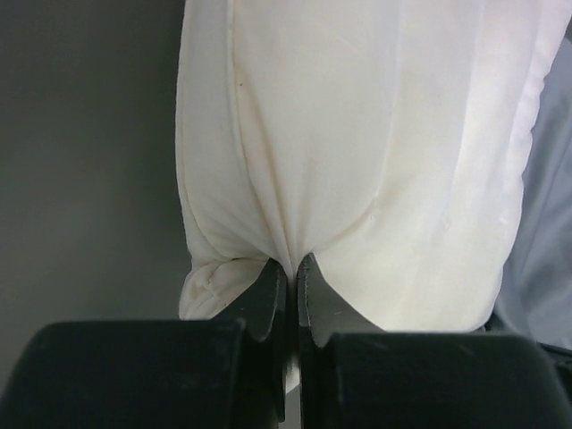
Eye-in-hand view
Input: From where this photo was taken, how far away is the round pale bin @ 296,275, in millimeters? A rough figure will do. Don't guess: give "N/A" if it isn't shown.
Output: N/A
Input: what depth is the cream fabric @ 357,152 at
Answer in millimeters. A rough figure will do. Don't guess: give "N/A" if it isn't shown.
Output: 178 mm
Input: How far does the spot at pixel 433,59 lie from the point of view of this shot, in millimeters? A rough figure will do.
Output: 209 mm
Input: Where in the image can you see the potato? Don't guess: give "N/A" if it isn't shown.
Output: N/A
